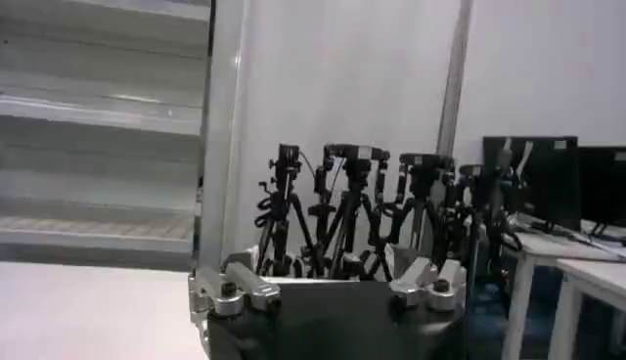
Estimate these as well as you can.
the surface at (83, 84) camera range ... 1.27 meters
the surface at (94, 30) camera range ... 1.20 meters
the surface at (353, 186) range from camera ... 1.21 meters
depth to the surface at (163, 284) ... 0.57 meters
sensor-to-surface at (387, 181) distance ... 1.63 meters
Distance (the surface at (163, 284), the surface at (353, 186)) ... 0.78 meters
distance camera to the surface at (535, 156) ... 1.35 meters
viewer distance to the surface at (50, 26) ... 1.21 meters
